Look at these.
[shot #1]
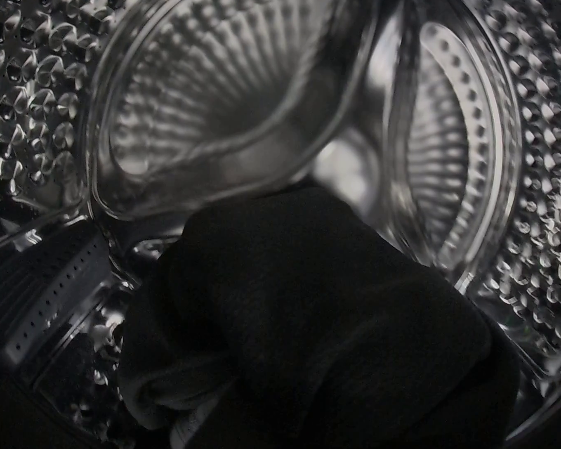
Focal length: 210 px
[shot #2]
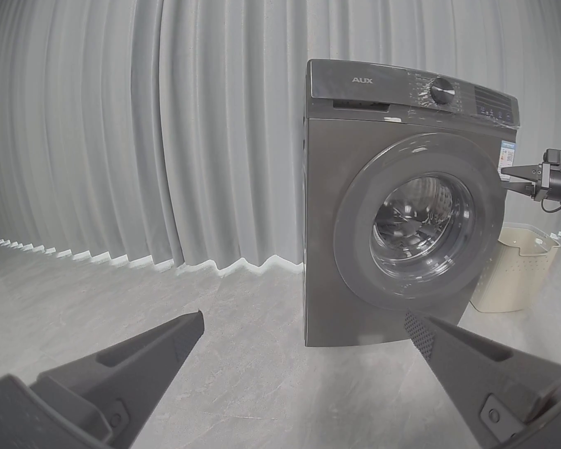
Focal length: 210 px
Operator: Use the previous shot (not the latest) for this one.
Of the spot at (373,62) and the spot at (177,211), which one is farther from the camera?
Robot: spot at (177,211)
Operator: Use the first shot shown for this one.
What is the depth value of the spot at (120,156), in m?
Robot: 0.180
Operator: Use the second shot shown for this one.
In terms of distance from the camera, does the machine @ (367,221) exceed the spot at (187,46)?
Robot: No
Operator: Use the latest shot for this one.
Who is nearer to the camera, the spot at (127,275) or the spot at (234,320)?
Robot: spot at (234,320)
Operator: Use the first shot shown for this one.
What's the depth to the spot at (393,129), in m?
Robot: 0.149
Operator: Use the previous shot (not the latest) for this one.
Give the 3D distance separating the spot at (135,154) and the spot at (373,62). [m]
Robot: 0.228
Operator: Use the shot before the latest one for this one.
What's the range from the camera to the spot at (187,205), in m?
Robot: 0.189
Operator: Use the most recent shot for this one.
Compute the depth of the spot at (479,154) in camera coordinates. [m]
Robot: 0.383
